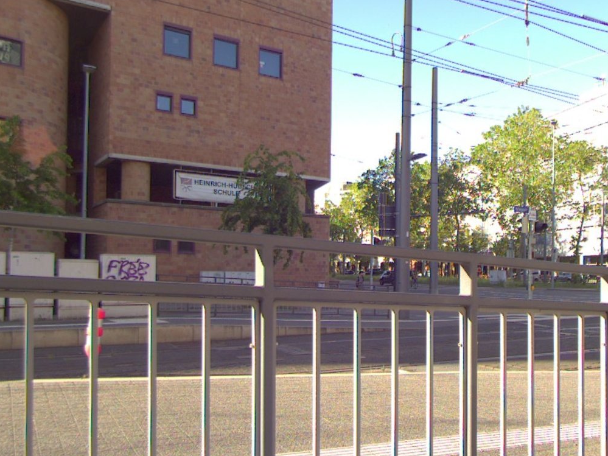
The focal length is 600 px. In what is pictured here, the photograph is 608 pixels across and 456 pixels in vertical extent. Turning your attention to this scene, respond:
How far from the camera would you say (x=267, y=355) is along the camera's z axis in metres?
9.21

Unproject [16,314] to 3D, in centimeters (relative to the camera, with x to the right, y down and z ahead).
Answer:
(-586, 171, 1272)

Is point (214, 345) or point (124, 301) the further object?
point (124, 301)

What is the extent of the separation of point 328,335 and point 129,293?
4.82 meters

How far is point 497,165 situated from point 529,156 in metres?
4.88

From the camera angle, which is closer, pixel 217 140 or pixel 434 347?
pixel 434 347

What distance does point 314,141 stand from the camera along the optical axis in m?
34.5

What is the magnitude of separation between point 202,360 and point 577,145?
197 ft

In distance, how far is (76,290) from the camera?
13.3m

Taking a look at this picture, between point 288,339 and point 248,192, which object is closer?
point 288,339

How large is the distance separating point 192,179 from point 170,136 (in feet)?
7.46

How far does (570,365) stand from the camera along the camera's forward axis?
266 inches

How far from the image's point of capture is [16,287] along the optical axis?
12724mm

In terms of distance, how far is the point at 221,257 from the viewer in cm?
3144

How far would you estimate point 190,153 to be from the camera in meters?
30.9

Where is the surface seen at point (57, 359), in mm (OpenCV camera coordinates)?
(-3430, 1772, 8615)

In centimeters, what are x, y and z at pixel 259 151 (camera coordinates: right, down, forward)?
(-234, -393, 3284)

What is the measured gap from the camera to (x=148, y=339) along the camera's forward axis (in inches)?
431

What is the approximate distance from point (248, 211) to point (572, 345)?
57.8 feet

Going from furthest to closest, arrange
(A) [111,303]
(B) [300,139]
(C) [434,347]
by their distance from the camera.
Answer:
(B) [300,139]
(A) [111,303]
(C) [434,347]

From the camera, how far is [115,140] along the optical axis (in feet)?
95.8

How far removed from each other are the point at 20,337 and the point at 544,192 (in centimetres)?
6040

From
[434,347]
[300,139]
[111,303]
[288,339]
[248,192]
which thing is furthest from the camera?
[300,139]
